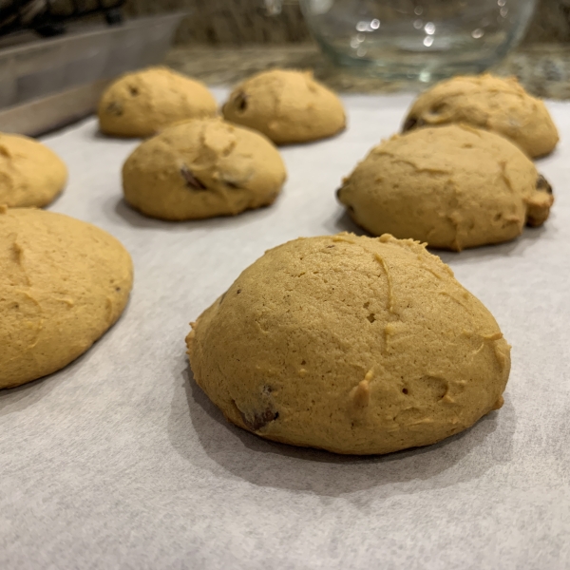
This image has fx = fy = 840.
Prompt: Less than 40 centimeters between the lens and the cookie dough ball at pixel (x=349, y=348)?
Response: Yes

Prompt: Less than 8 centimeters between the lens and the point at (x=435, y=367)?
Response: No

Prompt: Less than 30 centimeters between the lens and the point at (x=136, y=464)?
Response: Yes

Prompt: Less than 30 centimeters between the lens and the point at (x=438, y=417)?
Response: Yes

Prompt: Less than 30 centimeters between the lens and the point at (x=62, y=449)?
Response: Yes

